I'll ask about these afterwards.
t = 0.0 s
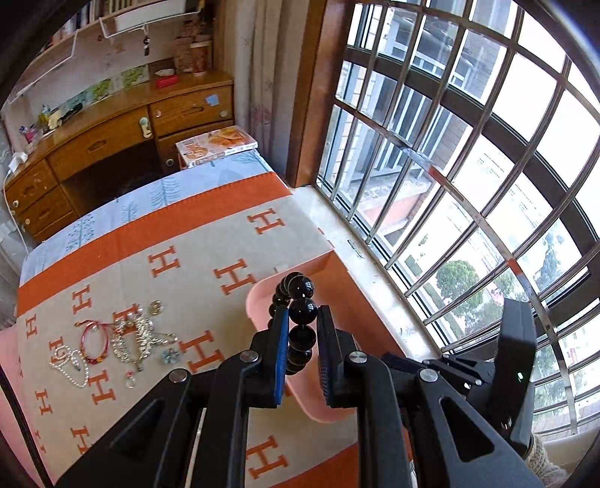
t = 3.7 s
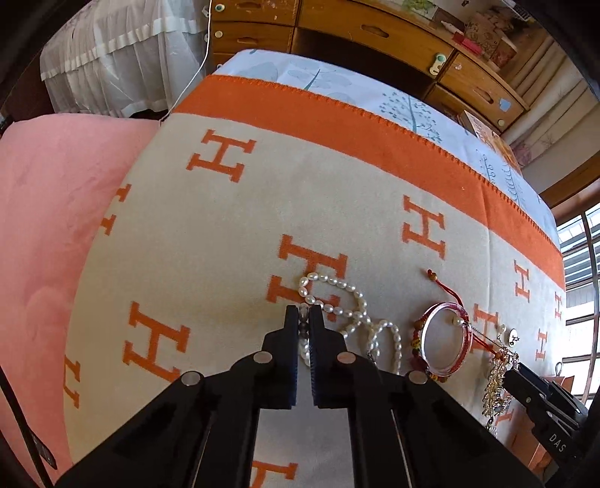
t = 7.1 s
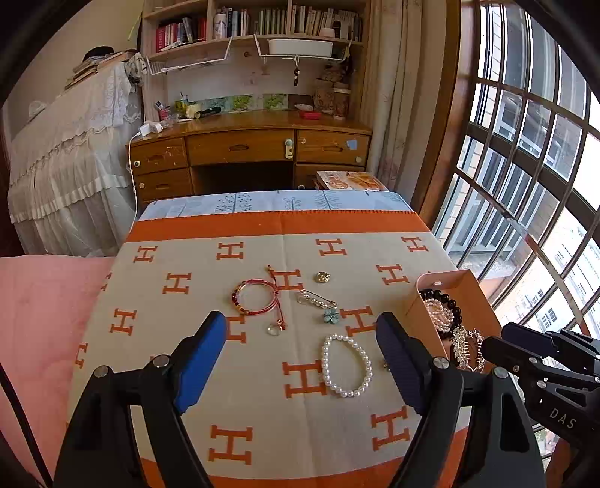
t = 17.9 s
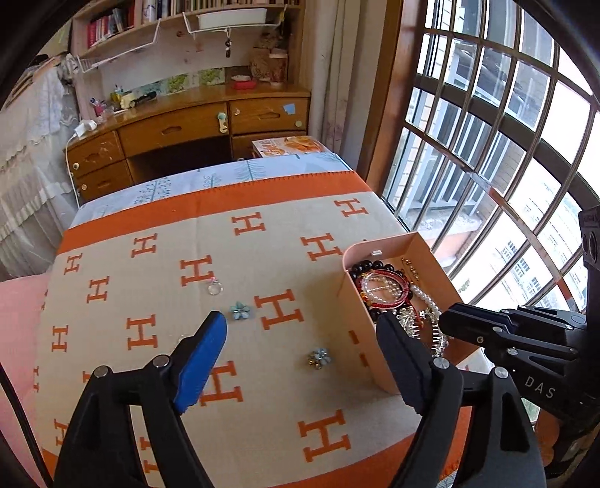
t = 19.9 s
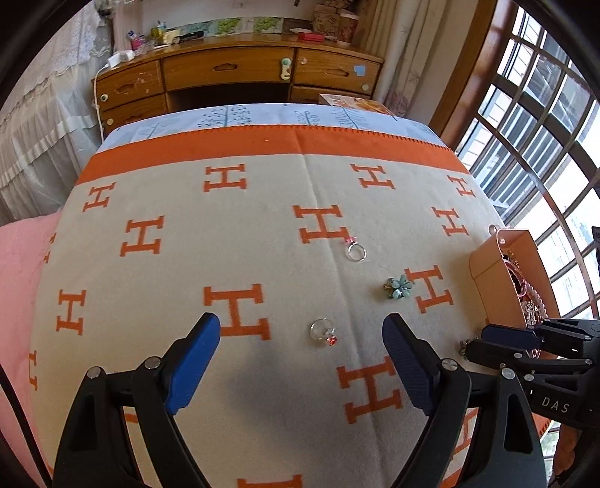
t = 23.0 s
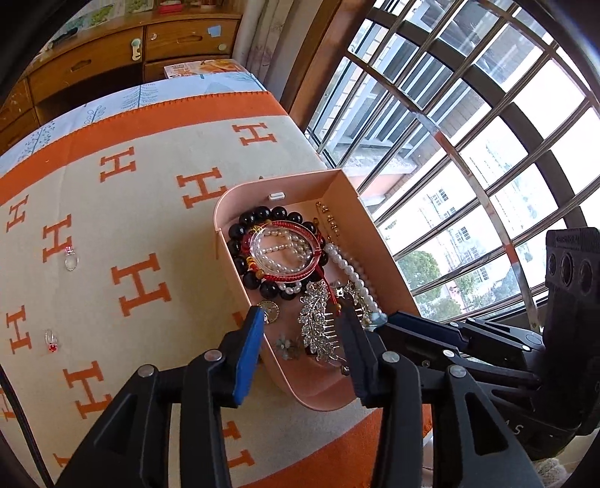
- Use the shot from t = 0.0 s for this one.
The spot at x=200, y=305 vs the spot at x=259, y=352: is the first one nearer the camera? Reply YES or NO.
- NO
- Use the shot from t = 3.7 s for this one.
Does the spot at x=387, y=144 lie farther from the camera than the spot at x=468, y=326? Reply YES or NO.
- YES
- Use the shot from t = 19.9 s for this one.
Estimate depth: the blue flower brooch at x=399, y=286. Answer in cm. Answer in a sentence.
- From where the picture was taken, the blue flower brooch at x=399, y=286 is about 17.7cm away.
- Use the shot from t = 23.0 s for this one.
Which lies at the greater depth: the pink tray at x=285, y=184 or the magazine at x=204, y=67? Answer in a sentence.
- Of the pink tray at x=285, y=184 and the magazine at x=204, y=67, the one sitting further away is the magazine.
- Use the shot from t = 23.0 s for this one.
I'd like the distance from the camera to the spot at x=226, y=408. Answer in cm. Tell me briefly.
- The spot at x=226, y=408 appears at a camera distance of 14.2cm.
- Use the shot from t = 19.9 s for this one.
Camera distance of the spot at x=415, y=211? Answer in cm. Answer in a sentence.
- The distance from the camera to the spot at x=415, y=211 is 24.2cm.
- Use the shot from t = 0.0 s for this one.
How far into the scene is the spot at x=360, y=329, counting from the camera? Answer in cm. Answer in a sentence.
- The image puts the spot at x=360, y=329 at a depth of 28.1cm.
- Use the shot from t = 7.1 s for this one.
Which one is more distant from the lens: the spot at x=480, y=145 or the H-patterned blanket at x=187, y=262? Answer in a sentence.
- From the camera's viewpoint, the farther of the spot at x=480, y=145 and the H-patterned blanket at x=187, y=262 is the spot at x=480, y=145.
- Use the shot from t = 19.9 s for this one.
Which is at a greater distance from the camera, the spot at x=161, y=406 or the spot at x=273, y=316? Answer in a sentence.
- As for the spot at x=161, y=406 and the spot at x=273, y=316, the farther away is the spot at x=273, y=316.
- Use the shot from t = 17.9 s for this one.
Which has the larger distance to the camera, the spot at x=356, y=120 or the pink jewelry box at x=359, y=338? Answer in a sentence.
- Of the spot at x=356, y=120 and the pink jewelry box at x=359, y=338, the one farther from the camera is the spot at x=356, y=120.
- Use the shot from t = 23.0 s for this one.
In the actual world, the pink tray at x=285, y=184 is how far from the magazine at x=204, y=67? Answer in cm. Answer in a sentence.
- A straight line from the pink tray at x=285, y=184 to the magazine at x=204, y=67 would be 63.8cm long.
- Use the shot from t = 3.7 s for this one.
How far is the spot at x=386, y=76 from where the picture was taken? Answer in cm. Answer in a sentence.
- Along the camera's viewing axis, the spot at x=386, y=76 is 57.6cm out.
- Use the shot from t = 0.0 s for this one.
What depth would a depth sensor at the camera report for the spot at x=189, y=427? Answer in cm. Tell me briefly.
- The spot at x=189, y=427 sits 5.0cm from the camera.
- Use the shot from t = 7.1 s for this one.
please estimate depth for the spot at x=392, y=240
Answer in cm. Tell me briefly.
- The spot at x=392, y=240 sits 42.7cm from the camera.
